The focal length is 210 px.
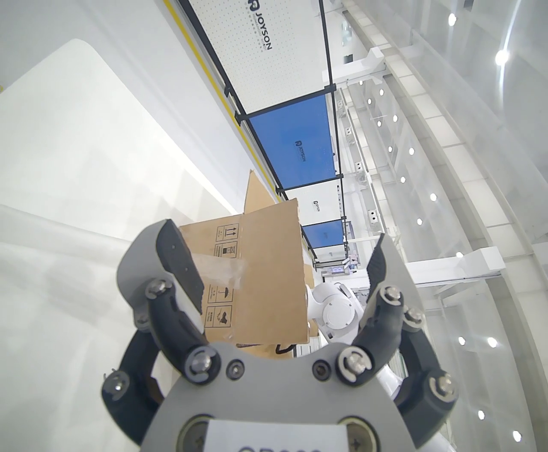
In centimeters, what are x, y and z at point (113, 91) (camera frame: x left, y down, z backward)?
(29.8, -24.0, -34.4)

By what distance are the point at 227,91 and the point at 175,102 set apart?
961 mm

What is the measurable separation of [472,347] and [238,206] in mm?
6381

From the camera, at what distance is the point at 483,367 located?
4.12m

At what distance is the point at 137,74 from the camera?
43.43 inches

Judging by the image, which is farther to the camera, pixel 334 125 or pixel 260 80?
pixel 334 125

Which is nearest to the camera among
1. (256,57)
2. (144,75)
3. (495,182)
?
(144,75)

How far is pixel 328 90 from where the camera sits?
214.6 centimetres

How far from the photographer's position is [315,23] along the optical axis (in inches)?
66.37

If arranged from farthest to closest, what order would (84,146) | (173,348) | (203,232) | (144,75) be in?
1. (144,75)
2. (203,232)
3. (84,146)
4. (173,348)

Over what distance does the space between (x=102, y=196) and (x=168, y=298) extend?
340mm

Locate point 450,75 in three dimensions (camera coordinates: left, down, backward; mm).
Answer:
(-4044, -3572, -4449)

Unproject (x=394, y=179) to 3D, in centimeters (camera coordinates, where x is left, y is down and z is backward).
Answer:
(-382.1, -156.0, -678.4)

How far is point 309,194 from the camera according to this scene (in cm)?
364.8

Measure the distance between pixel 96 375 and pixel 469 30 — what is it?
22.541 feet

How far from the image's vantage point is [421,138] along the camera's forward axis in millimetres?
5477

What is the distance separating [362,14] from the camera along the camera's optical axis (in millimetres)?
6581

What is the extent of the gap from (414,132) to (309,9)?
5.46m

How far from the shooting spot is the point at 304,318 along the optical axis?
272 millimetres

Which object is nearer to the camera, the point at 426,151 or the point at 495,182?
the point at 495,182

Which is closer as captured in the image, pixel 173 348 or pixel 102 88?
pixel 173 348

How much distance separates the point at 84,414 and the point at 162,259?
0.33 meters

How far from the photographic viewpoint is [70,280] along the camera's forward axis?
251mm
